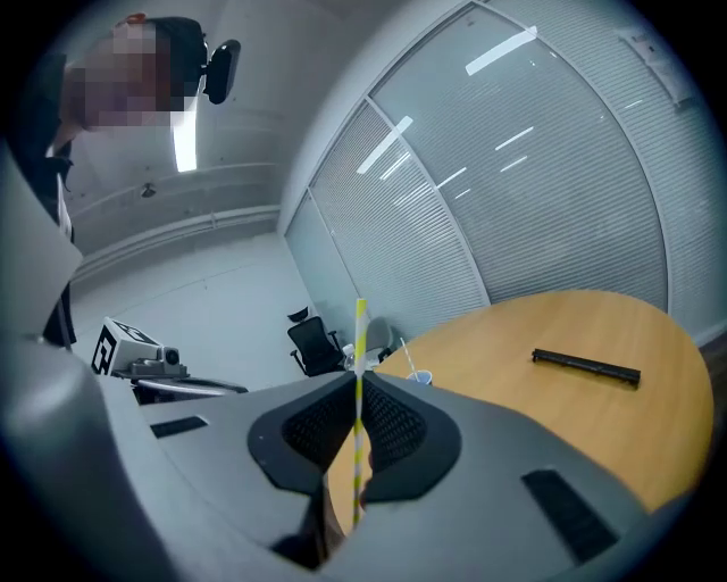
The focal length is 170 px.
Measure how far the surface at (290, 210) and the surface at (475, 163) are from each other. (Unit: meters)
about 2.27 meters
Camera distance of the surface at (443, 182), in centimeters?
about 85 centimeters
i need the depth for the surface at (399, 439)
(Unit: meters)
about 0.06 meters
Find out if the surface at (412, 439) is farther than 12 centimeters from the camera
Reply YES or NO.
NO
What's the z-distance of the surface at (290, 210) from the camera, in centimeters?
about 221 centimeters
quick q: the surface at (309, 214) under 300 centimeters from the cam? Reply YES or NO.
YES
